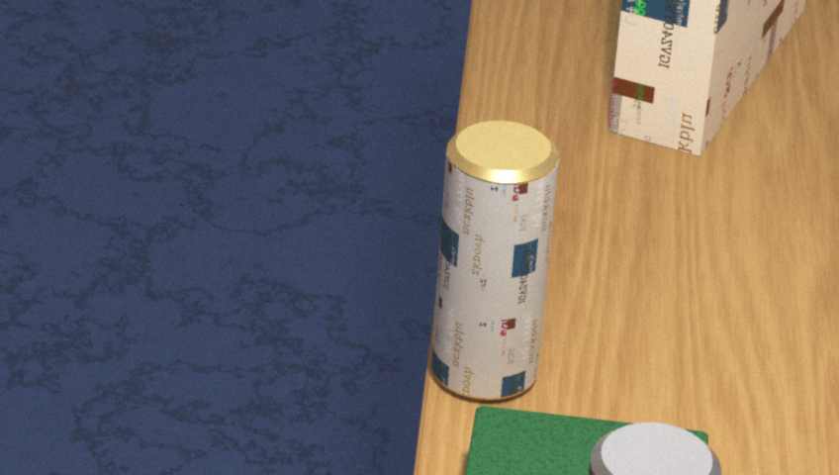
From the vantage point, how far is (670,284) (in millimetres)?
1459

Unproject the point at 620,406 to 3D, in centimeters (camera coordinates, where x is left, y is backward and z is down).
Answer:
(-9.9, -136.7, 8.3)

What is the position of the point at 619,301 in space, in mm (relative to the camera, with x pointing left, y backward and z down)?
(-104, -1443, 33)

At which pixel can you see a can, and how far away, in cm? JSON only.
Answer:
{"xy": [494, 259], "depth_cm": 131.3}

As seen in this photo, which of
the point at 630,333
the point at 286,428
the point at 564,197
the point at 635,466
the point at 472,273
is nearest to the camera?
the point at 635,466

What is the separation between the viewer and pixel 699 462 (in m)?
1.11

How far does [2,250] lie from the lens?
260.1 centimetres

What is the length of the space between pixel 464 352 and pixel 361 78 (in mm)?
1576

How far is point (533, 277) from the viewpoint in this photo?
1328mm

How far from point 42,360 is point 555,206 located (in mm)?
1037

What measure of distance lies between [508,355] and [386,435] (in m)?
1.06

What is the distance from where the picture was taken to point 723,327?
1.43 metres

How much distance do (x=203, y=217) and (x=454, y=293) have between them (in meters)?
1.35

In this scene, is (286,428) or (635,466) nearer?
(635,466)

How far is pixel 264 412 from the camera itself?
241.6 cm

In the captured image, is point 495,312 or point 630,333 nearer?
point 495,312

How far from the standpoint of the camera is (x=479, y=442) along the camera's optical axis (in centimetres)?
127.4

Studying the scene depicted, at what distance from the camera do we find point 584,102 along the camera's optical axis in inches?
63.41
